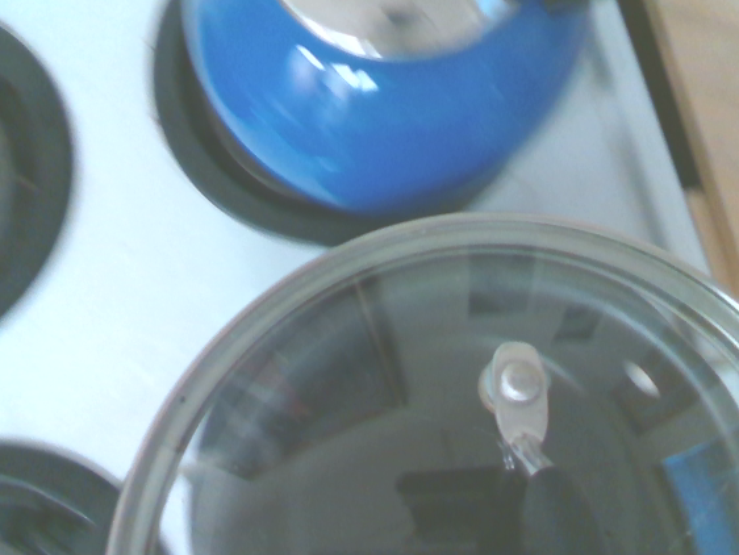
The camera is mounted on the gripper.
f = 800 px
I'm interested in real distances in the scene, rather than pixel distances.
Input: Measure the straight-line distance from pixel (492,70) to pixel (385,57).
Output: ~3.7cm
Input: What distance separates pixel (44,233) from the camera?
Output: ~36.7cm
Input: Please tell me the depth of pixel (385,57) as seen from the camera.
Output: ~26.0cm
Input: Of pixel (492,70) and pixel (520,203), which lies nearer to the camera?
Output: pixel (492,70)
